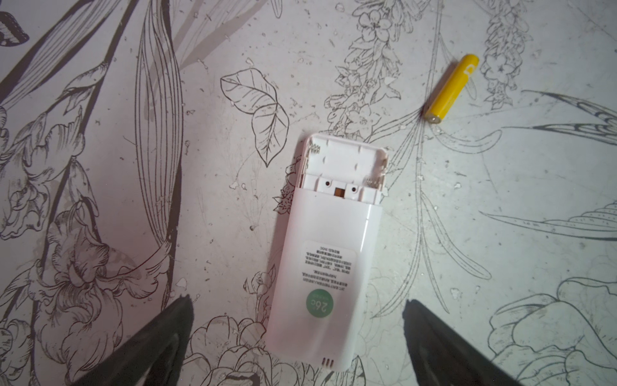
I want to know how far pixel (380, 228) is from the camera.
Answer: around 14.3 centimetres
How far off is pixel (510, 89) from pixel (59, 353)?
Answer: around 34.8 centimetres
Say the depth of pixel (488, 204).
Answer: around 13.9 centimetres
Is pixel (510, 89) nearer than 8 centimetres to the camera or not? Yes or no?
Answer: no
